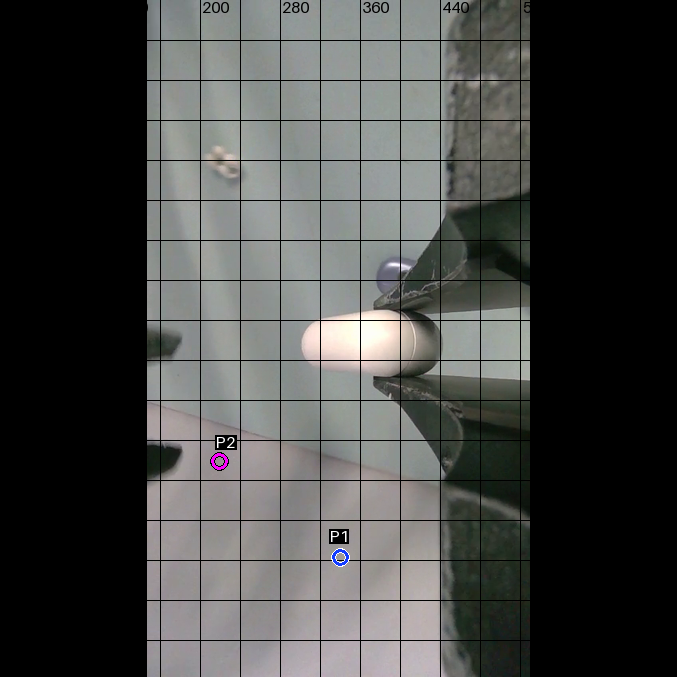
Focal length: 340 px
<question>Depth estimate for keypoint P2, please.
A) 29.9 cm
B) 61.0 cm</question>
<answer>B) 61.0 cm</answer>
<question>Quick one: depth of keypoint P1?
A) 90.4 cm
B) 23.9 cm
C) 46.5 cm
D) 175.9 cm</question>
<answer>C) 46.5 cm</answer>
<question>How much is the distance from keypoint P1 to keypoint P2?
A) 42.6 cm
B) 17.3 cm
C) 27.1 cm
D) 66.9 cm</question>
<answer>C) 27.1 cm</answer>
